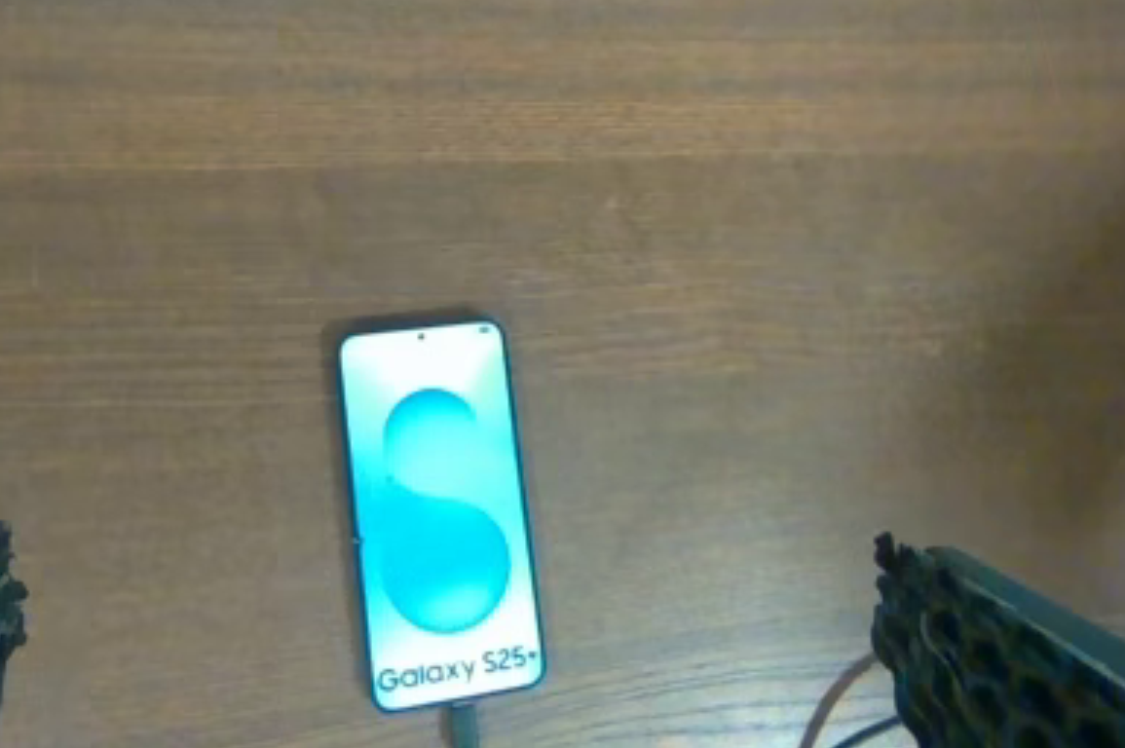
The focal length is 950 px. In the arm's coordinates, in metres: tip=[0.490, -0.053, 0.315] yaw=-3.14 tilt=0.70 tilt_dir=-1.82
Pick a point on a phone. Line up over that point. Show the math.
Phone: pixel (428, 401)
Where the gripper would land: (307, 488)
Gap right in the picture ≈ 0.049 m
Gap up in the picture ≈ 0.037 m
Picture right, in the arm's axes = (cos(yaw), sin(yaw)) = (cos(-3.14), sin(-3.14)) = (-1.000, -0.002)
Picture up, in the arm's axes = (-sin(yaw), cos(yaw)) = (0.002, -1.000)
Move = gap right × picture right + gap up × picture up = 0.049 × (-1.000, -0.002) + 0.037 × (0.002, -1.000) = (-0.049, -0.037) m
Target = tip + move = (0.490, -0.053) + (-0.049, -0.037) = (0.441, -0.090) m
Length of the move = √((-0.049)² + (-0.037)²) = 0.061 m
Already lined up (within 0.02 m)? 0.061 ≥ 0.02, so no
